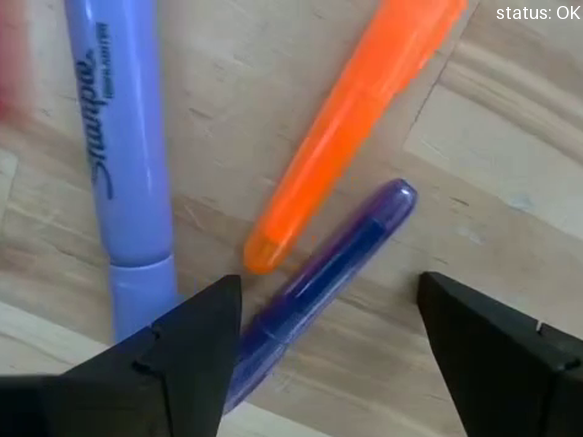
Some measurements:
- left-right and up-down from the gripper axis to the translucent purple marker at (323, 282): Left 0.004 metres, up 0.006 metres.
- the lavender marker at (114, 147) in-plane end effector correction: Left 0.049 metres, up 0.041 metres.
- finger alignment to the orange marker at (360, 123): Right 0.003 metres, up 0.045 metres.
